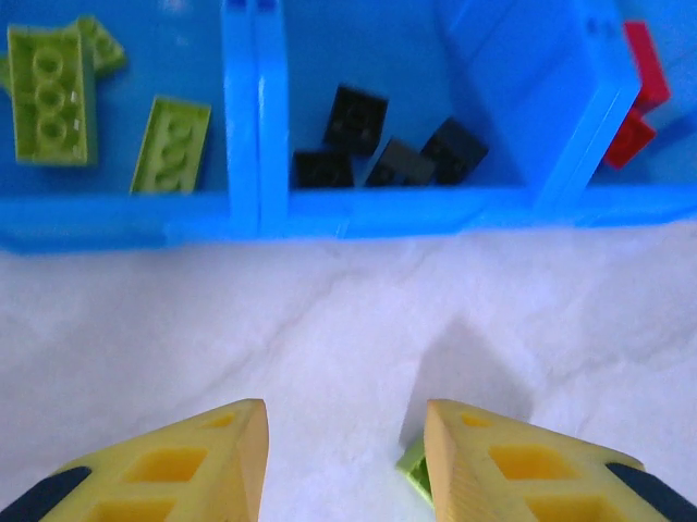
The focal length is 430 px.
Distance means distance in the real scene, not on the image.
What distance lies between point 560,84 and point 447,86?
10.3cm

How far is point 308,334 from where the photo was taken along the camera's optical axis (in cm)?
23.9

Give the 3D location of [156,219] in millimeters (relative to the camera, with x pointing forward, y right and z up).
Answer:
(183, -80, 19)

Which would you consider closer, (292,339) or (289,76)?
(292,339)

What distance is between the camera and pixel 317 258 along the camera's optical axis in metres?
0.25

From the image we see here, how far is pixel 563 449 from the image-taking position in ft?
0.22

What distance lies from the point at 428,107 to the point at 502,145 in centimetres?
6.2

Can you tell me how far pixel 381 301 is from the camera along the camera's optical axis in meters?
0.25

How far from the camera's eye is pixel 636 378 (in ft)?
0.90

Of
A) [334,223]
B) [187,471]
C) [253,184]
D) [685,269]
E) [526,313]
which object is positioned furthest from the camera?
[685,269]

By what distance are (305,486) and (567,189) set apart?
0.666ft

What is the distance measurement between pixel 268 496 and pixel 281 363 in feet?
0.22

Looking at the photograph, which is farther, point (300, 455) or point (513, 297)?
point (513, 297)

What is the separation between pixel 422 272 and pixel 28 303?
0.21 meters

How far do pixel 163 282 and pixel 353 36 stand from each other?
0.682 ft

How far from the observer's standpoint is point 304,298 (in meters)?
0.24

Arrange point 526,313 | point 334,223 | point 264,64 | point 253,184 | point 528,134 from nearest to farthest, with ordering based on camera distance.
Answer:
1. point 264,64
2. point 253,184
3. point 334,223
4. point 528,134
5. point 526,313

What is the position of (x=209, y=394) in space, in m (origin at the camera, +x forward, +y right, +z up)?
(0.221, -0.069, -0.069)

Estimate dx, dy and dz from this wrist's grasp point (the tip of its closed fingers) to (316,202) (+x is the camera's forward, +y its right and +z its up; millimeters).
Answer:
(105, -13, 63)

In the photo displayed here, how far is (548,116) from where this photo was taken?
0.713 feet

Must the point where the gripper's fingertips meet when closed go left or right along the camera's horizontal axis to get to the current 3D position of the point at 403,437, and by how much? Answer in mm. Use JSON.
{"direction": "right", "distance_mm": 33}

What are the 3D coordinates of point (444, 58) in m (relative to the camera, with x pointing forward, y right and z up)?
(0.305, 0.074, 0.147)

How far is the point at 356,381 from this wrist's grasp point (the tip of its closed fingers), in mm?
149

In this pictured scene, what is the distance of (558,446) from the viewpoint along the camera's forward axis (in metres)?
0.07

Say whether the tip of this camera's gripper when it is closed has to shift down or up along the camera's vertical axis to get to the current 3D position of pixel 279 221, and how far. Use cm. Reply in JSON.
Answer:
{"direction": "up", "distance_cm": 5.3}

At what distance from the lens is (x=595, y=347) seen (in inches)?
10.78

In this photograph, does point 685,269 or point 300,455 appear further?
point 685,269
